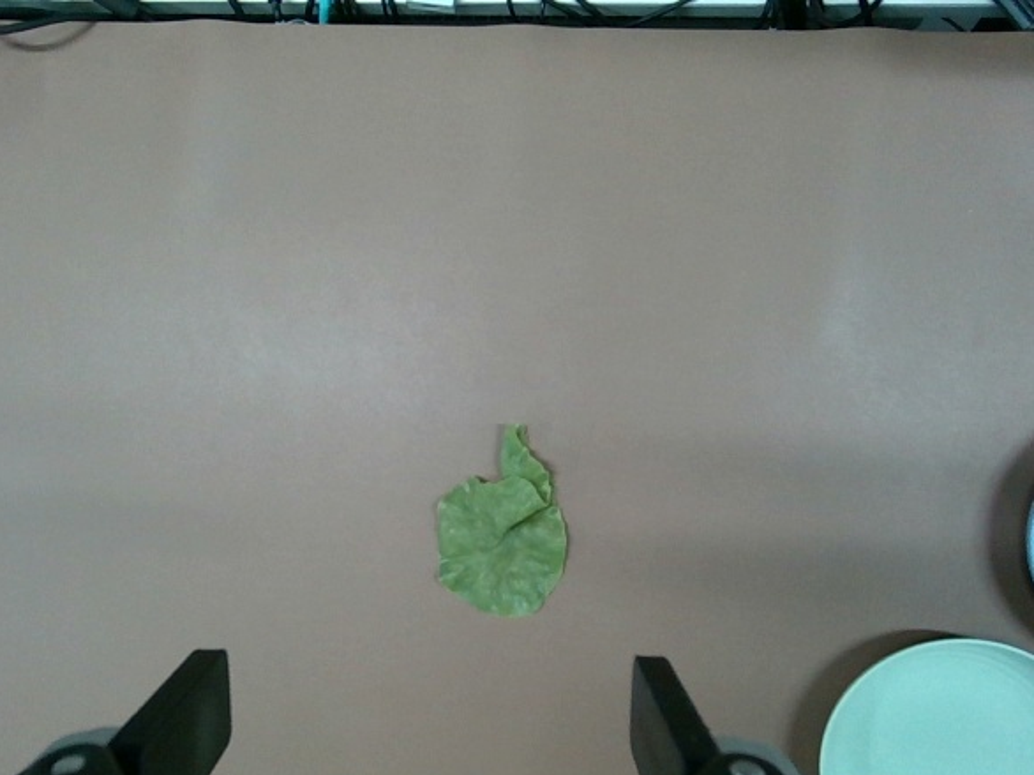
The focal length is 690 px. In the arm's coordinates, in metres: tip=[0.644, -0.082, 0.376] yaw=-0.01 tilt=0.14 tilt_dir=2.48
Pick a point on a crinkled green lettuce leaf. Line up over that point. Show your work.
Crinkled green lettuce leaf: at (502, 534)
Going straight down, the gripper lands at: (514, 509)
Gap right in the image ≈ -0.011 m
Gap up in the image ≈ -0.020 m
Image right, in the arm's axes = (cos(yaw), sin(yaw)) = (cos(-0.01), sin(-0.01)) = (1.000, -0.010)
Image up, in the arm's axes = (-sin(yaw), cos(yaw)) = (0.010, 1.000)
Move = gap right · image right + gap up · image up = -0.011 · (1.000, -0.010) + (-0.020) · (0.010, 1.000) = (-0.011, -0.020) m
Goal = tip + move = (0.644, -0.082) + (-0.011, -0.020) = (0.633, -0.102) m
Length of the move = √((-0.011)² + (-0.020)²) = 0.023 m
Lined up before the move (within 0.02 m)? 0.023 ≥ 0.02, so no
